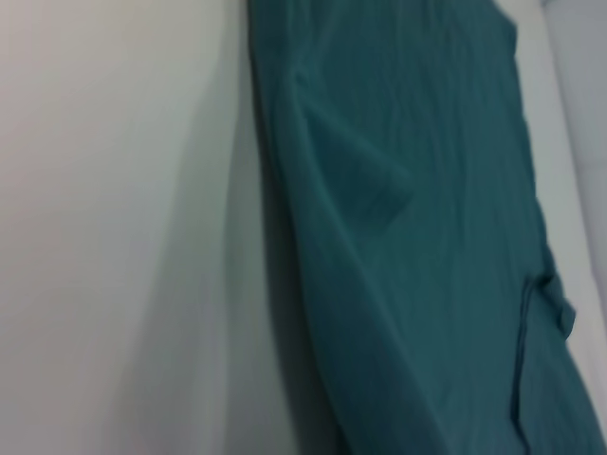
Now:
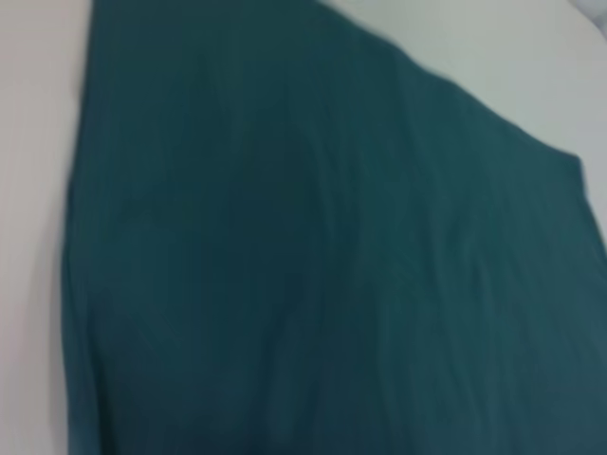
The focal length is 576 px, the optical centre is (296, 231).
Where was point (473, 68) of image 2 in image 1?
out of view
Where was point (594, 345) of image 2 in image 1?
[517, 178]
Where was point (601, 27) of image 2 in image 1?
out of view
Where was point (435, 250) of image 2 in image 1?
[445, 46]
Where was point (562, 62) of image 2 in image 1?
out of view
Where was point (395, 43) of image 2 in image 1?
out of view
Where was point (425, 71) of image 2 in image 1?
out of view
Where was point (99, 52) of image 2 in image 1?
out of view
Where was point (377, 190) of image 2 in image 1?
out of view
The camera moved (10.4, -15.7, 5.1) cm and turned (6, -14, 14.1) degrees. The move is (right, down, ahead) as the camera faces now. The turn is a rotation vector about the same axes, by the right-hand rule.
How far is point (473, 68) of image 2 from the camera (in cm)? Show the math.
Match in image 1: out of view, so can't triangulate
Depth by eye ≈ 58.6 cm
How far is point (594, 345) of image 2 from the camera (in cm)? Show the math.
Match in image 1: (517, 178)
Lens distortion: small
Without the rotation = (517, 178) rotated by (-6, 14, -14.1) degrees = (679, 158)
Shift in y = 158 - 345 = -187 px
Pixels from centre = 158 - 231 = -73 px
Depth = (focal length * move down - pixels from centre * move ahead) / shift = (576 * (-15.7) - (-73) * 5.1) / (-187) = (-9043.2 - (-372.3)) / (-187) = -8670.9 / (-187) = 46.4 cm
